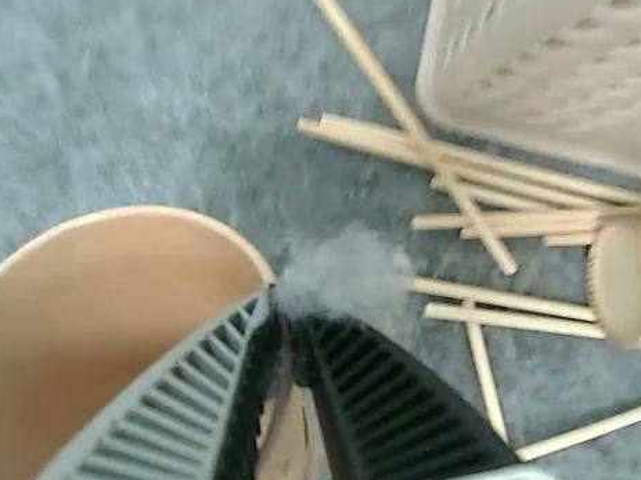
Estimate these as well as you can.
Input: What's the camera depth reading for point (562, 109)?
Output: 0.222 m
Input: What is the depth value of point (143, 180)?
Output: 0.238 m
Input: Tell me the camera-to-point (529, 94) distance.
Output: 0.217 m
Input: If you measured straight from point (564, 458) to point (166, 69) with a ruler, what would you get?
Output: 0.226 m
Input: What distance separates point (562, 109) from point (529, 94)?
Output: 0.015 m
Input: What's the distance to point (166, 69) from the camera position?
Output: 0.238 m
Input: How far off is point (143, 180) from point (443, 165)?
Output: 0.116 m
